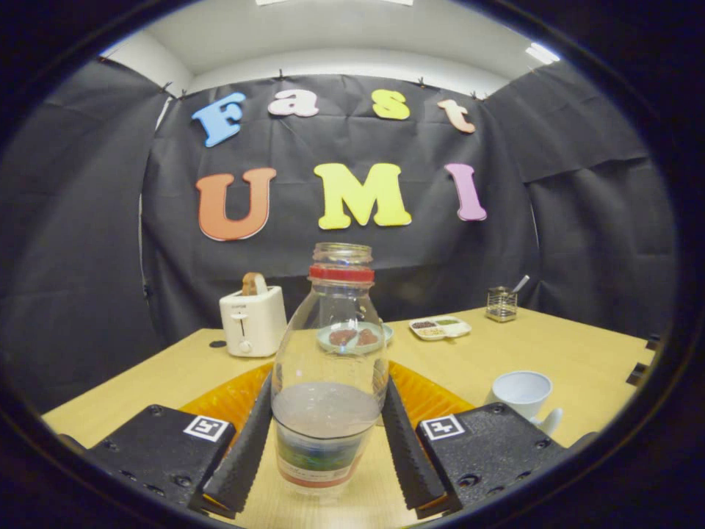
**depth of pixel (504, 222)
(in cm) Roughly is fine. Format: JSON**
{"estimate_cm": 91}

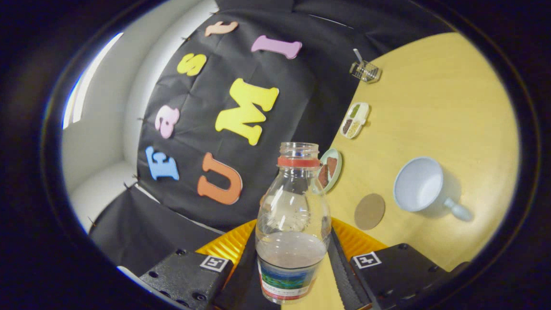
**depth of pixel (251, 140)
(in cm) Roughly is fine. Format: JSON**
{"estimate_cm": 82}

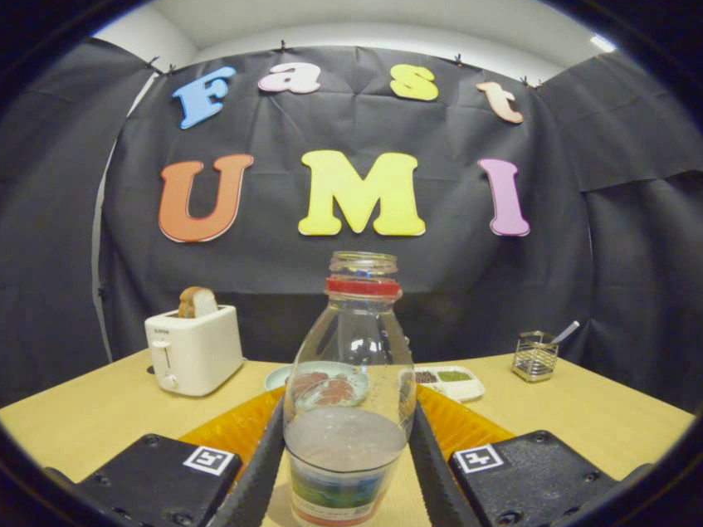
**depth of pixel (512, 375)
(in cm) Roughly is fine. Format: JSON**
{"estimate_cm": 49}

